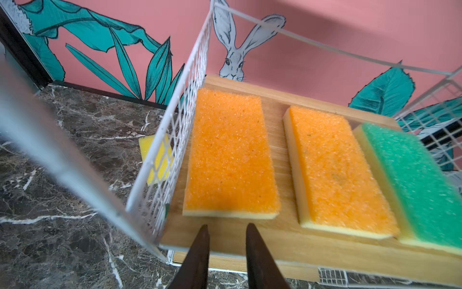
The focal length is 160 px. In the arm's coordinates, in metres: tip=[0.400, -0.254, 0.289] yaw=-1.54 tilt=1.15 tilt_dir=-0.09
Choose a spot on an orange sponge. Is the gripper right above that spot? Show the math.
Orange sponge: pixel (231, 188)
Spot straight below the gripper: (218, 239)
Gap right in the picture ≈ 0.005 m
Gap up in the picture ≈ 0.028 m
Picture right, in the arm's axes = (cos(yaw), sin(yaw)) = (cos(-1.54), sin(-1.54)) = (0.031, -1.000)
Picture up, in the arm's axes = (-sin(yaw), cos(yaw)) = (1.000, 0.031)
Move = gap right × picture right + gap up × picture up = 0.005 × (0.031, -1.000) + 0.028 × (1.000, 0.031) = (0.028, -0.004) m
Target = tip + move = (0.400, -0.254) + (0.028, -0.004) = (0.428, -0.258) m
Distance to move = √(0.028² + (-0.004)²) = 0.028 m
Lined up (within 0.02 m)? 0.028 ≥ 0.02, so no
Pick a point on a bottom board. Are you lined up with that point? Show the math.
Bottom board: pixel (296, 244)
Spot straight below the gripper: (218, 239)
Gap right in the picture ≈ 0.058 m
Gap up in the picture ≈ -0.002 m
Picture right, in the arm's axes = (cos(yaw), sin(yaw)) = (cos(-1.54), sin(-1.54)) = (0.031, -1.000)
Picture up, in the arm's axes = (-sin(yaw), cos(yaw)) = (1.000, 0.031)
Move = gap right × picture right + gap up × picture up = 0.058 × (0.031, -1.000) + (-0.002) × (1.000, 0.031) = (0.000, -0.058) m
Target = tip + move = (0.400, -0.254) + (0.000, -0.058) = (0.400, -0.312) m
Distance to move = √(0.000² + (-0.058)²) = 0.058 m
Lined up (within 0.02 m)? 0.058 ≥ 0.02, so no
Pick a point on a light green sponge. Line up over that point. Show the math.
Light green sponge: pixel (408, 167)
Spot straight below the gripper: (218, 239)
Gap right in the picture ≈ 0.184 m
Gap up in the picture ≈ 0.060 m
Picture right, in the arm's axes = (cos(yaw), sin(yaw)) = (cos(-1.54), sin(-1.54)) = (0.031, -1.000)
Picture up, in the arm's axes = (-sin(yaw), cos(yaw)) = (1.000, 0.031)
Move = gap right × picture right + gap up × picture up = 0.184 × (0.031, -1.000) + 0.060 × (1.000, 0.031) = (0.066, -0.182) m
Target = tip + move = (0.400, -0.254) + (0.066, -0.182) = (0.466, -0.436) m
Distance to move = √(0.066² + (-0.182)²) = 0.194 m
Lined up before moving (within 0.02 m)? 0.194 ≥ 0.02, so no
